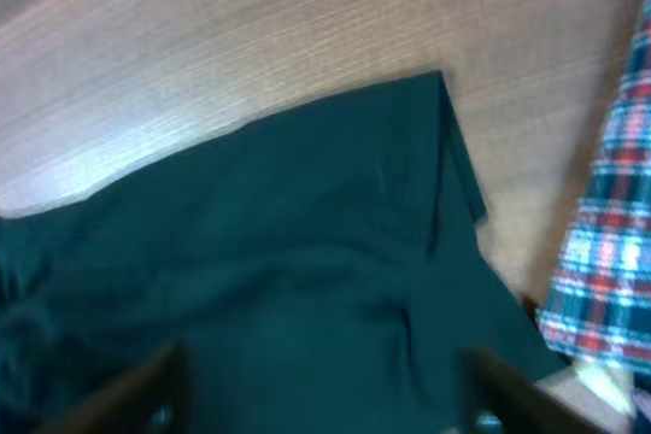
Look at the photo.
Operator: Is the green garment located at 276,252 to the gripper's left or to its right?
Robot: Left
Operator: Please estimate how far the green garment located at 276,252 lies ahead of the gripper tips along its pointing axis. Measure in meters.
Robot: Approximately 0.193 meters
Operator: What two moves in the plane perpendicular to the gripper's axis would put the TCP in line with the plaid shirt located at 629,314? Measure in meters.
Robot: 0.170 meters right; 0.071 meters down
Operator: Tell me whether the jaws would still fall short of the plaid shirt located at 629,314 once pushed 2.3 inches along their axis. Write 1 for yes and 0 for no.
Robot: 1
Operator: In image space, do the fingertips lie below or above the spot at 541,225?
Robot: Below
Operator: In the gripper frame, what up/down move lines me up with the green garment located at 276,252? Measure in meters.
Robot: 0.081 meters down
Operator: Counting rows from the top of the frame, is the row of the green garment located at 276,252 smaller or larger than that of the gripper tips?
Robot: Smaller
